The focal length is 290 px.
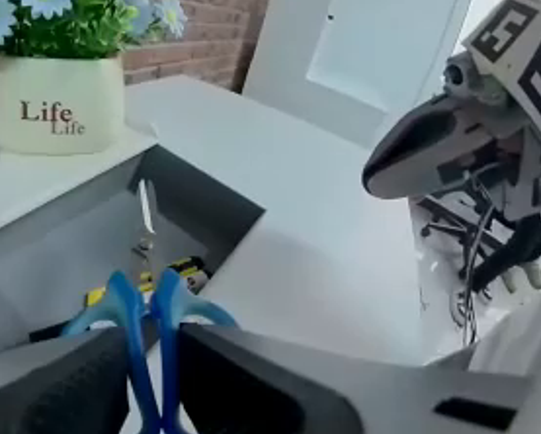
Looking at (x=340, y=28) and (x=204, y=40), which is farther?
(x=340, y=28)

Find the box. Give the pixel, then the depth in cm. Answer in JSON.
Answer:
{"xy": [2, 282], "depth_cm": 14.9}

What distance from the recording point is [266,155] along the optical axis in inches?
19.35

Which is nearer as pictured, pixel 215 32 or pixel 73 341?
pixel 73 341

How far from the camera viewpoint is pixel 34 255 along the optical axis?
17.8cm

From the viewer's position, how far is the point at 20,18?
10.7 cm

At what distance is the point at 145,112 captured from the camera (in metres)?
0.463

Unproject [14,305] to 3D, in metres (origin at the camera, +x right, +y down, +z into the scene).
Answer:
(-0.164, 0.069, 0.146)

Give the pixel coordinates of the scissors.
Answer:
(143, 294)

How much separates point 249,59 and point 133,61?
90.9cm

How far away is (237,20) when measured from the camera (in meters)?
1.000

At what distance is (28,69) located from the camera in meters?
0.134

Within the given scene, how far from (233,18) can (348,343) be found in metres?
1.098

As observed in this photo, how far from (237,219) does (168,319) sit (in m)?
0.169

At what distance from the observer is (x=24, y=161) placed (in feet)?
0.538

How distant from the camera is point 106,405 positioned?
0.080 meters

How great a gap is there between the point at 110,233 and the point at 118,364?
17.0 cm

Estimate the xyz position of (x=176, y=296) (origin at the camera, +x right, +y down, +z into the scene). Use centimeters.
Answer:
(-3.8, 3.5, 12.1)

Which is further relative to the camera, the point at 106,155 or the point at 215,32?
the point at 215,32
